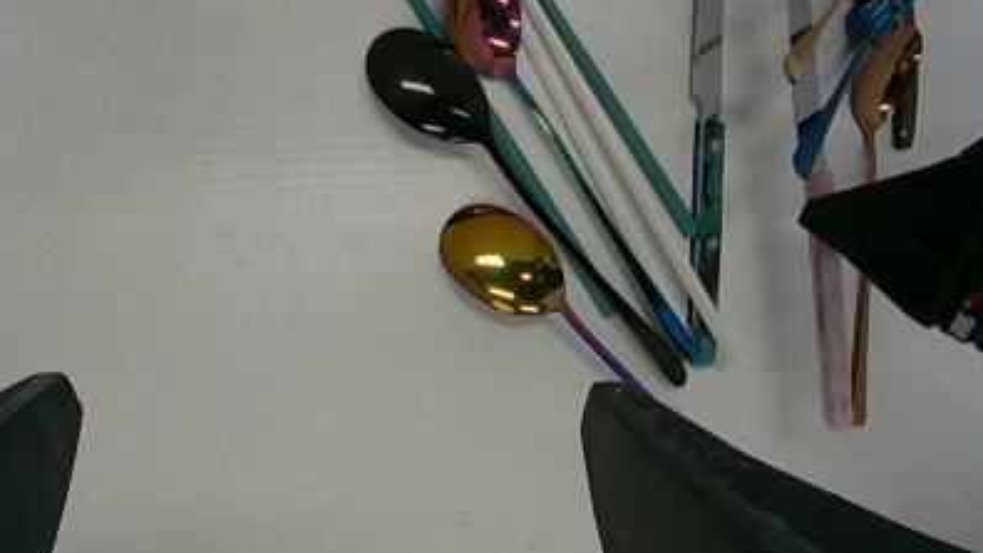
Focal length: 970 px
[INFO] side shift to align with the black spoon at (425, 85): 1.1 inches to the right
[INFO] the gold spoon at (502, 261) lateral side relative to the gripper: right
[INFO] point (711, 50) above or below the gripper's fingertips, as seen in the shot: above
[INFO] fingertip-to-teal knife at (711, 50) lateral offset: 6.5 inches to the right
